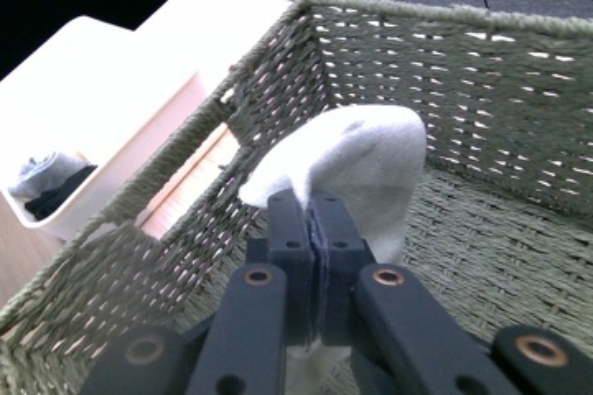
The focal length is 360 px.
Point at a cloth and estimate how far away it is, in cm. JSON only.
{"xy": [48, 168], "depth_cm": 30.5}
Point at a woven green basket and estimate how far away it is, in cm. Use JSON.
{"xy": [506, 78], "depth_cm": 17.2}
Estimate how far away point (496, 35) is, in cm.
16.0
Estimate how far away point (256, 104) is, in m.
0.226
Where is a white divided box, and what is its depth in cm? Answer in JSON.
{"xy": [99, 96], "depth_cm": 45.3}
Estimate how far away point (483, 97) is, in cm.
18.9
